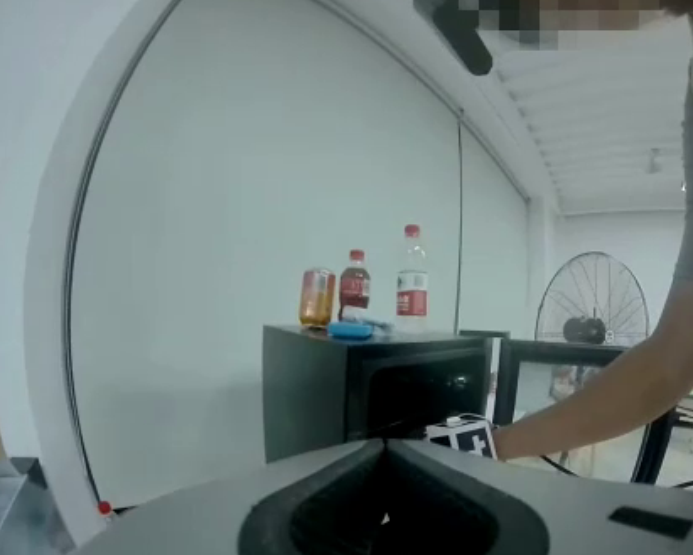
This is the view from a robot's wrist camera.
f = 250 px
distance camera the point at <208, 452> 0.649 m
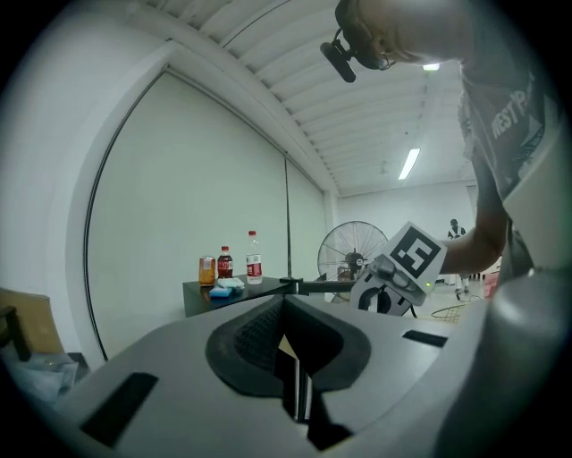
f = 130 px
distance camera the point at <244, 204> 1.137 m
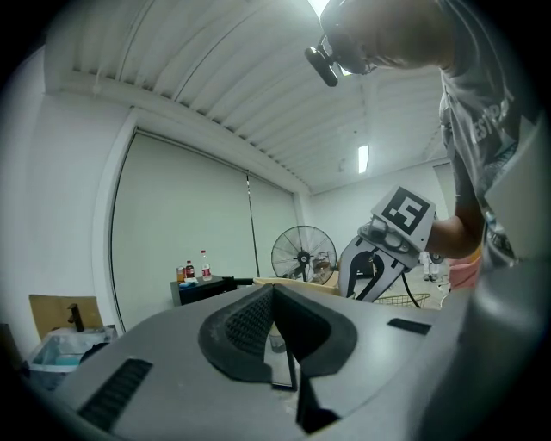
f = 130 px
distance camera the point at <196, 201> 1.348 m
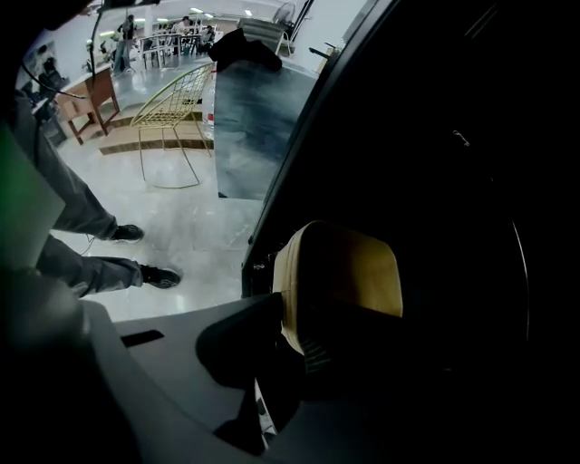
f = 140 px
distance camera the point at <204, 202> 0.819 m
